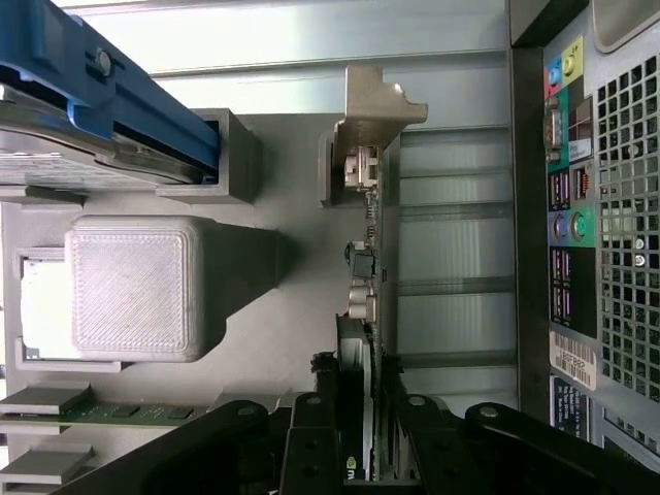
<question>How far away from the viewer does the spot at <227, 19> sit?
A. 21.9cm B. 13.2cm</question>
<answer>A.</answer>
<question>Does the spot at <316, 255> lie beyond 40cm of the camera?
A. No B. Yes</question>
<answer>A.</answer>
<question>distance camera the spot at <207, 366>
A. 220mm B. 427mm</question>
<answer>A.</answer>
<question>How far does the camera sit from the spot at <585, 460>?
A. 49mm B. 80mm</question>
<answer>B.</answer>
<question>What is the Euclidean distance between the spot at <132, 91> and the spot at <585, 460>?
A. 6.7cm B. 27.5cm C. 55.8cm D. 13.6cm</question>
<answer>D.</answer>
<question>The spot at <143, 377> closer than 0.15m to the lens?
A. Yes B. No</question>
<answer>B.</answer>
